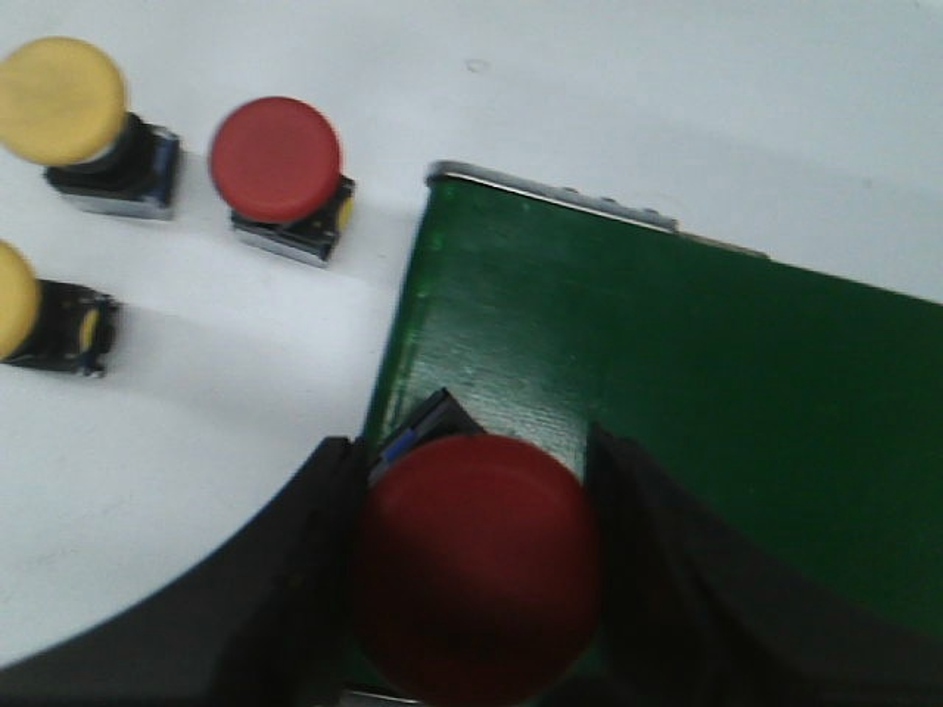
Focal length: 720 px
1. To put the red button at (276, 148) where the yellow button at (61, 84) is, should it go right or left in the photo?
left
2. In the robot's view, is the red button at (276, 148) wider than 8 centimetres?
no
